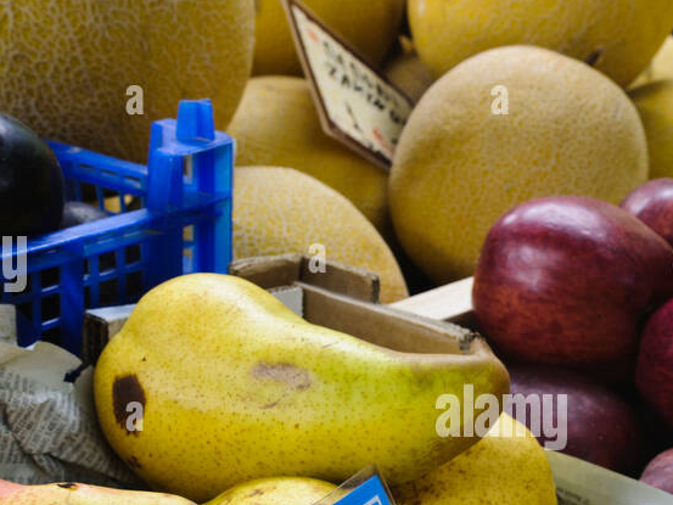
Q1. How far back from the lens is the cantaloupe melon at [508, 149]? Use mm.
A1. 768

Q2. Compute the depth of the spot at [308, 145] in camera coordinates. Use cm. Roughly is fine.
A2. 81

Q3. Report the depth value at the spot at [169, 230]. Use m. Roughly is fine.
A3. 0.58

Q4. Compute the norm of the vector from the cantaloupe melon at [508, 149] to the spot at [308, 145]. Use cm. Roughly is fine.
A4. 10

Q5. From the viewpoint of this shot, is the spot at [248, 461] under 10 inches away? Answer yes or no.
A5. no

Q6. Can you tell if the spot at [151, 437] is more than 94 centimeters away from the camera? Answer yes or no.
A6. no

